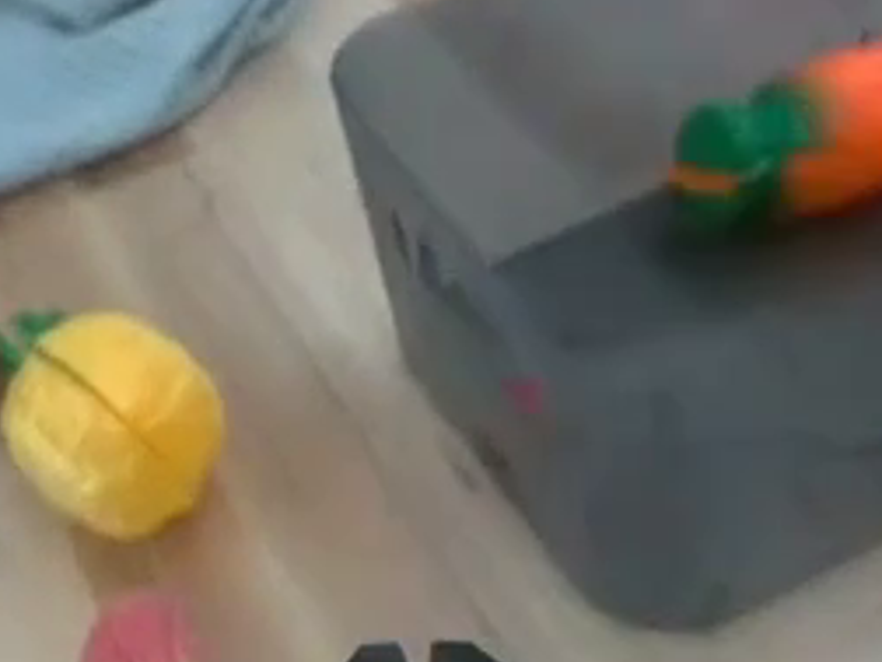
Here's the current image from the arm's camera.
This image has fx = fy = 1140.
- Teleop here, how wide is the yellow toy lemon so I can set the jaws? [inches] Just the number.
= 2.0
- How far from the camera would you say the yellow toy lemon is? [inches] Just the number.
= 9.9
